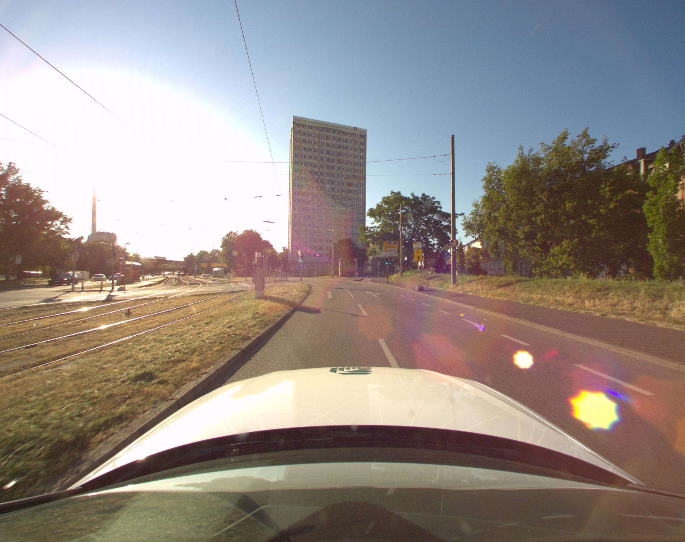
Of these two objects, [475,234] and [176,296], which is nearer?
[176,296]

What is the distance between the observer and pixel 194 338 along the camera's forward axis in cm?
541

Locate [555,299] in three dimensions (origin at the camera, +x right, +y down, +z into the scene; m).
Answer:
(8.11, 1.17, 9.99)

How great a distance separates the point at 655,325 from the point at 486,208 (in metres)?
18.4

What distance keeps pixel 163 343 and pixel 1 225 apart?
51.1 meters

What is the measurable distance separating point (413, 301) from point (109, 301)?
51.3ft

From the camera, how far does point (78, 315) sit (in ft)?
29.2

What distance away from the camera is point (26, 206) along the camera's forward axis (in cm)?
3890

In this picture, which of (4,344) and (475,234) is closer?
(4,344)

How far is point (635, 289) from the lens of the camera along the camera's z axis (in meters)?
8.48

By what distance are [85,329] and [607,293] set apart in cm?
1633

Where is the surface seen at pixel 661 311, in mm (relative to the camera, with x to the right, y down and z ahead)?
(8570, 1137, 6992)

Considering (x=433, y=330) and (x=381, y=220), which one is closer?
(x=433, y=330)

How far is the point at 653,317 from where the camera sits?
6.73m

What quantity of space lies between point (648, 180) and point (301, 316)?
1559 cm

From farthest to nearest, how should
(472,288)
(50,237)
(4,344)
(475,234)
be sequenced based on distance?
(50,237), (475,234), (472,288), (4,344)

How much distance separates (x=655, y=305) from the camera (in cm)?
729

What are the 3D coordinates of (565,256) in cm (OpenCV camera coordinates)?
(1448, -88, 1702)

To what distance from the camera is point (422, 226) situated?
48812 millimetres

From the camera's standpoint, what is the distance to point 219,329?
6.22m

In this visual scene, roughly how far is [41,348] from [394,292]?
15.7 meters

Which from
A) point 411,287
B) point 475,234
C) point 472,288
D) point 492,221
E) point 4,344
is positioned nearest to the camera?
point 4,344

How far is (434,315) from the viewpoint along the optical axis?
8.80m
